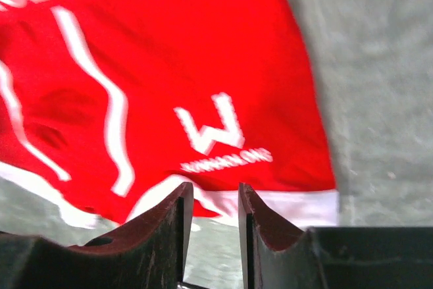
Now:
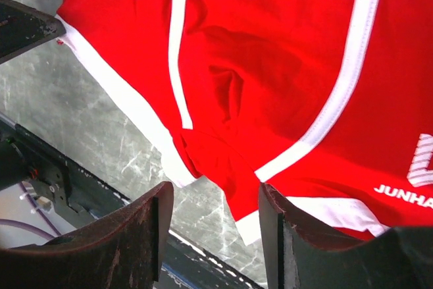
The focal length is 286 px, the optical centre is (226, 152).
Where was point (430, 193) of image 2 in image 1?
[213, 153]
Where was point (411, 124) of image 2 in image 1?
[166, 104]
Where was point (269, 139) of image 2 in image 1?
[101, 157]
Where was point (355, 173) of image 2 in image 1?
[163, 159]
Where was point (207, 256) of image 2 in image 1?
hidden
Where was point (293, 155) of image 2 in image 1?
[122, 163]
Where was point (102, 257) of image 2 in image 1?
on the gripper
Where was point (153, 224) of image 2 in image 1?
on the gripper
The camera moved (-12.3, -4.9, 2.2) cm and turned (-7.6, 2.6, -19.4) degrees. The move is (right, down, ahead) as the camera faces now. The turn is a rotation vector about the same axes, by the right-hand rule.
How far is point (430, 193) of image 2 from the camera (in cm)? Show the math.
Match in image 1: (213, 153)
Lens distortion: small
With the camera's turn undone = (213, 153) rotated by (7.6, -2.6, 19.4) degrees = (207, 109)
Parallax in x = 207 - 430 = -223 px
Pixels from centre = 207 - 226 = -19 px
Depth = (focal length * move right - pixels from centre * move ahead) / parallax = (286 * (-12.3) - (-19) * 2.2) / (-223) = (-3517.8 - (-41.8)) / (-223) = -3476 / (-223) = 15.6 cm
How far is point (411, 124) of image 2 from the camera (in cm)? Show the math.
Match in image 1: (166, 104)
Lens distortion: small
With the camera's turn undone = (166, 104) rotated by (7.6, -2.6, 19.4) degrees = (177, 43)
Parallax in x = 177 - 411 = -234 px
Pixels from centre = 177 - 226 = -49 px
Depth = (focal length * move right - pixels from centre * move ahead) / parallax = (286 * (-12.3) - (-49) * 2.2) / (-234) = (-3517.8 - (-107.8)) / (-234) = -3410 / (-234) = 14.6 cm
